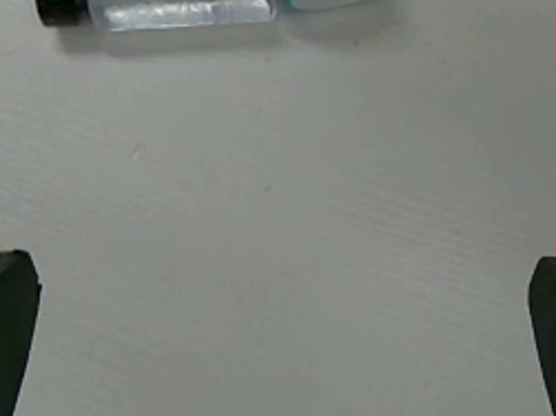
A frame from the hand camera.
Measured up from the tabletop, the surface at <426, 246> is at 0.000 metres.
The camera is 0.343 metres above the tabletop.
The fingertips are 0.193 metres off the tabletop.
